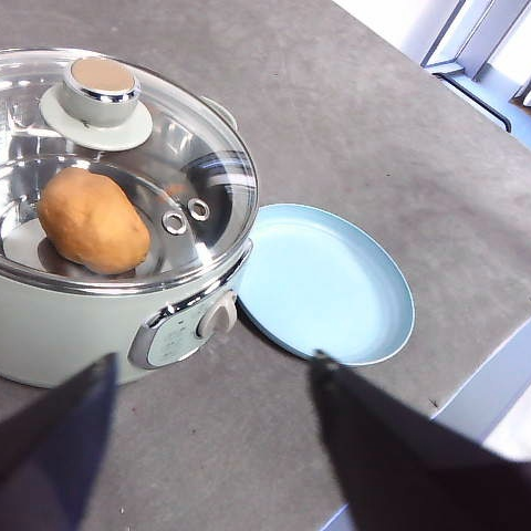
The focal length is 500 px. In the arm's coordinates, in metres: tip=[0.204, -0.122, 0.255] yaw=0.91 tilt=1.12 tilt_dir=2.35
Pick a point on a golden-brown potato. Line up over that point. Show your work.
Golden-brown potato: pixel (91, 221)
Spot straight below the gripper: below the picture
Error right in the picture ≈ -0.053 m
Error up in the picture ≈ 0.201 m
Picture right, in the arm's axes = (cos(yaw), sin(yaw)) = (cos(0.91), sin(0.91)) = (0.614, 0.790)
Picture up, in the arm's axes = (-sin(yaw), cos(yaw)) = (-0.790, 0.614)
Move = error right × picture right + error up × picture up = -0.053 × (0.614, 0.790) + 0.201 × (-0.790, 0.614) = (-0.191, 0.082) m
Goal = tip + move = (0.204, -0.122) + (-0.191, 0.082) = (0.013, -0.040) m
Length of the move = √((-0.191)² + 0.082²) = 0.208 m
Lined up before the move (within 0.02 m)? 0.208 ≥ 0.02, so no
